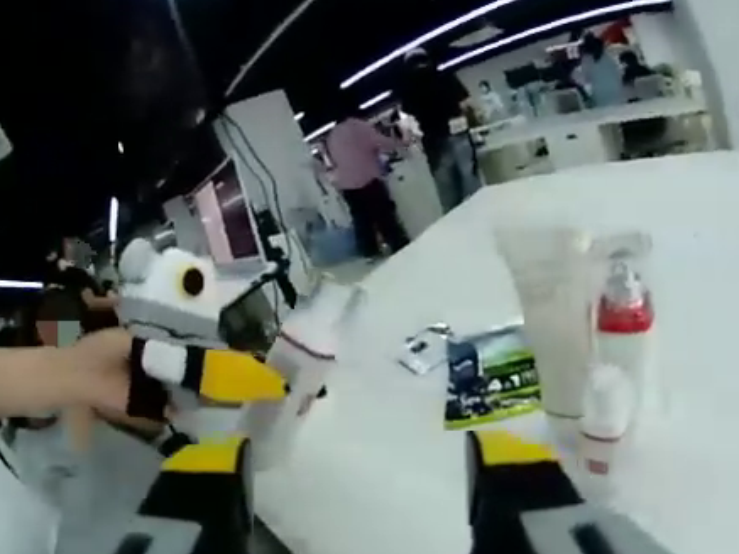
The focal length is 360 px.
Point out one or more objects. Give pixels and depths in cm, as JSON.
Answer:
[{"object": "small white bottle", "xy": [601, 414], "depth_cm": 15.0}]

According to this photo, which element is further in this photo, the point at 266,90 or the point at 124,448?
the point at 266,90

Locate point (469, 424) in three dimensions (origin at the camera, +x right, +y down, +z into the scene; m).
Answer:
(0.096, 0.140, 0.308)

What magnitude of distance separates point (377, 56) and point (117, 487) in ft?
18.426

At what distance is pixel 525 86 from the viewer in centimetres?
428.9

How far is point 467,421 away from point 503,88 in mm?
5533

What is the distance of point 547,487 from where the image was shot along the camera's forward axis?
7.2 cm

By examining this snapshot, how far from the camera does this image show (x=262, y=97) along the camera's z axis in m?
4.430

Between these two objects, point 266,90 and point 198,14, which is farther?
point 266,90

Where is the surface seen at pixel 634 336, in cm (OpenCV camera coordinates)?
(15.3, 3.4, 16.0)

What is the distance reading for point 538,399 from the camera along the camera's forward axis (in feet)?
0.968

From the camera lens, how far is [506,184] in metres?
1.127

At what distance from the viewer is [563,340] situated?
20.5 cm

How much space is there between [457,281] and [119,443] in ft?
1.835

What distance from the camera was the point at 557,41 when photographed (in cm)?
388.8

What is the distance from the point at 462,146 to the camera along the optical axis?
240.8cm

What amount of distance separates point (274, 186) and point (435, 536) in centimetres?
471.1

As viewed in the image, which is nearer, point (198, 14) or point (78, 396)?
point (78, 396)
